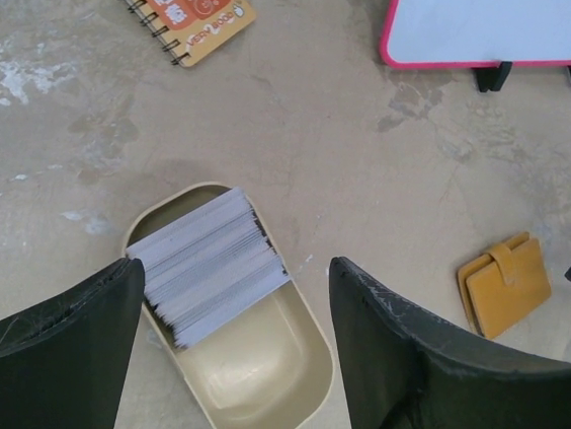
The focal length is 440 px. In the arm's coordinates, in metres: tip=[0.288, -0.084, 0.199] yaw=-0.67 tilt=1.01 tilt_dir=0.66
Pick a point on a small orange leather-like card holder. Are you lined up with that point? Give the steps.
Small orange leather-like card holder: pixel (502, 280)
Going straight down, the gripper lands at: (167, 260)
Gap right in the image ≈ 0.335 m
Gap up in the image ≈ -0.022 m
Image right, in the arm's axes = (cos(yaw), sin(yaw)) = (cos(-0.67), sin(-0.67)) = (0.784, -0.621)
Image up, in the arm's axes = (-sin(yaw), cos(yaw)) = (0.621, 0.784)
Move = gap right × image right + gap up × image up = 0.335 × (0.784, -0.621) + (-0.022) × (0.621, 0.784) = (0.249, -0.225) m
Target = tip + move = (0.288, -0.084) + (0.249, -0.225) = (0.537, -0.309) m
Length of the move = √(0.249² + (-0.225)²) = 0.336 m
Lined up (within 0.02 m)? 0.336 ≥ 0.02, so no
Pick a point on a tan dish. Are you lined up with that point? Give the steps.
Tan dish: pixel (255, 371)
Going straight down, the gripper lands at: (167, 260)
Gap right in the image ≈ 0.083 m
Gap up in the image ≈ -0.089 m
Image right, in the arm's axes = (cos(yaw), sin(yaw)) = (cos(-0.67), sin(-0.67)) = (0.784, -0.621)
Image up, in the arm's axes = (-sin(yaw), cos(yaw)) = (0.621, 0.784)
Move = gap right × image right + gap up × image up = 0.083 × (0.784, -0.621) + (-0.089) × (0.621, 0.784) = (0.010, -0.121) m
Target = tip + move = (0.288, -0.084) + (0.010, -0.121) = (0.298, -0.205) m
Length of the move = √(0.010² + (-0.121)²) = 0.121 m
Lined up (within 0.02 m)? 0.121 ≥ 0.02, so no
